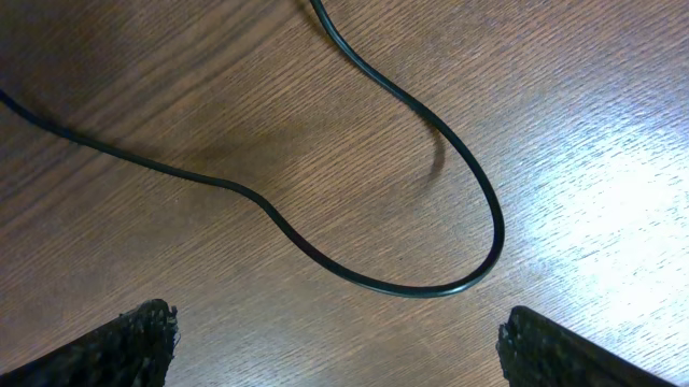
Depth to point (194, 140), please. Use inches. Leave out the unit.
7.8

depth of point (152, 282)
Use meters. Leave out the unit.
0.218

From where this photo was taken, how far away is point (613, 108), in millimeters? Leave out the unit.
178

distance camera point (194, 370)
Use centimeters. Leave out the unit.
22.9

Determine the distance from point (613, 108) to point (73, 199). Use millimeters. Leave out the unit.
309

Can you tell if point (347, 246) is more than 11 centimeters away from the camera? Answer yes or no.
Yes.

